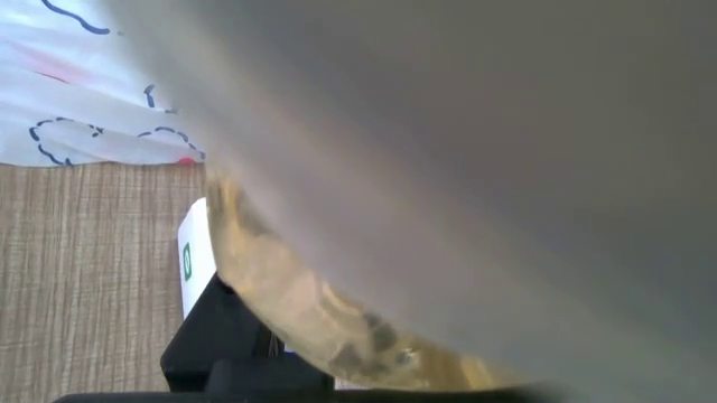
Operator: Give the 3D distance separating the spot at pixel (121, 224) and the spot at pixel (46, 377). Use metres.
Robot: Around 0.072 m.
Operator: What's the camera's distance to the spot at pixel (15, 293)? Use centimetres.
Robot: Estimated at 15.7 cm.
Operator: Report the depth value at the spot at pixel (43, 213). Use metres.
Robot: Looks like 0.174 m.
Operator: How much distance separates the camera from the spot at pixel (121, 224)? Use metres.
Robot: It's about 0.188 m away.
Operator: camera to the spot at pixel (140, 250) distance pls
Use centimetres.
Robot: 18.6 cm or so.
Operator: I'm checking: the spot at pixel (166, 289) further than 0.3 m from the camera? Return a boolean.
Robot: false
